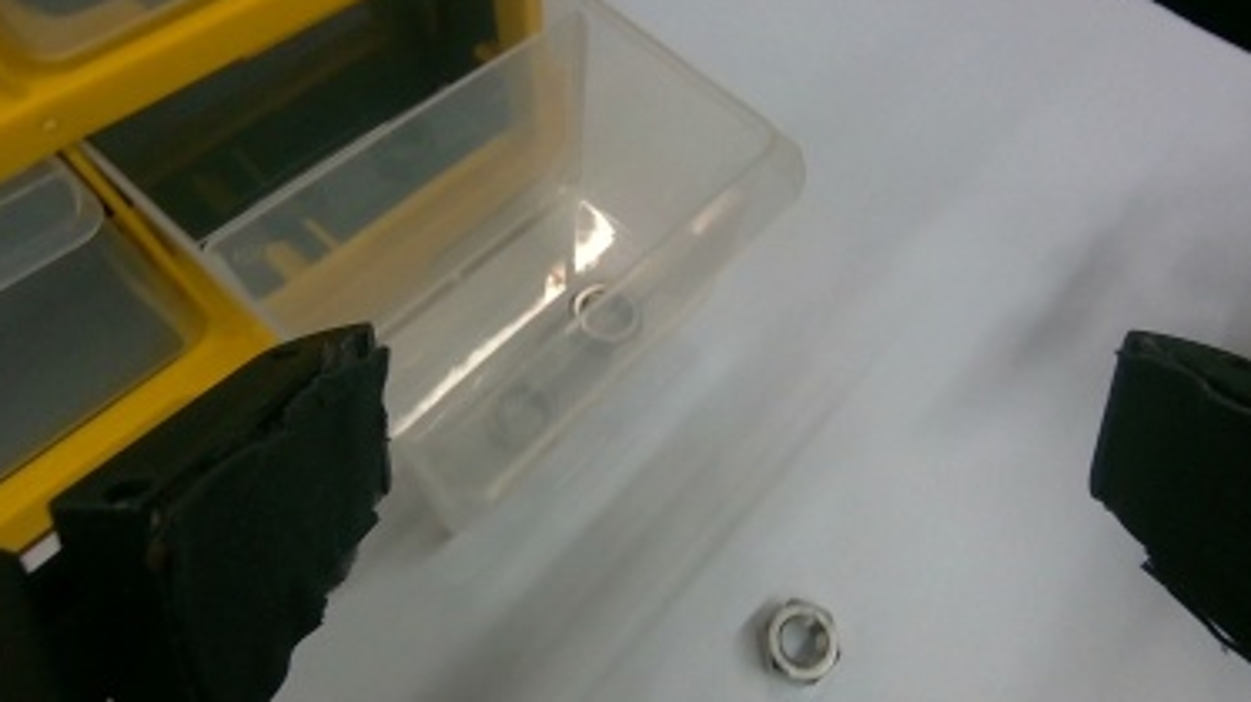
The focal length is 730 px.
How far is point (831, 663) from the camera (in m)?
0.207
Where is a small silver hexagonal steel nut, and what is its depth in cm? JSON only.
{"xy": [797, 636], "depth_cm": 21.7}
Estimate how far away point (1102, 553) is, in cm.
24.3
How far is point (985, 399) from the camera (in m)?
0.267
